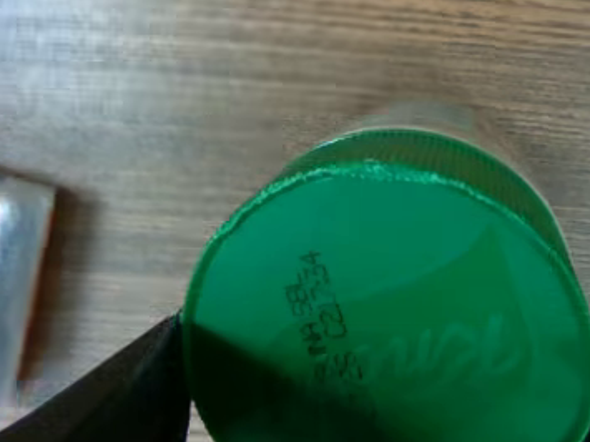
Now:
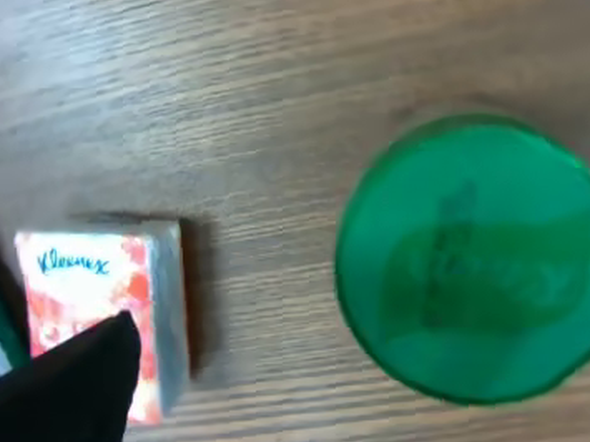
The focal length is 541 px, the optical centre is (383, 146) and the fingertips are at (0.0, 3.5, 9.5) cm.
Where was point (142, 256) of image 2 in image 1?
out of view
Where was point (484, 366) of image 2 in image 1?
out of view
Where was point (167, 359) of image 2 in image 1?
out of view
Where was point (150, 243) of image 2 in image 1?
[6, 209]
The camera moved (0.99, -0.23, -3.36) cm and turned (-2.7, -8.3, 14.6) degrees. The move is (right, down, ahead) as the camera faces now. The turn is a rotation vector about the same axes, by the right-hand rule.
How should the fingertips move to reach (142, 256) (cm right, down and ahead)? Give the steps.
Same point in image 1: out of view, so can't triangulate
Estimated depth ≈ 19.0 cm
Right of the camera = (x − centre x) × depth / focal length = (142 − 383) × 19.0 / 541 = -8.5 cm
Down from the camera = (y − centre y) × depth / focal length = (256 − 146) × 19.0 / 541 = 3.9 cm
Offset = (right, down, depth) − fingertips = (-8.5, 3.9, 19.0) − (0.0, 3.5, 9.5) = (-8.5, 0.4, 9.5) cm
Would the fingertips close on that exact spot? no
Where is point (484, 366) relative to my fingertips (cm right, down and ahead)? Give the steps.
Same point in image 1: out of view, so can't triangulate
Estimated depth ≈ 12.0 cm
Right of the camera = (x − centre x) × depth / focal length = (484 − 383) × 12.0 / 541 = 2.2 cm
Down from the camera = (y − centre y) × depth / focal length = (366 − 146) × 12.0 / 541 = 4.9 cm
Offset = (right, down, depth) − fingertips = (2.2, 4.9, 12.0) − (0.0, 3.5, 9.5) = (2.2, 1.4, 2.5) cm
Would the fingertips close on that exact spot? no
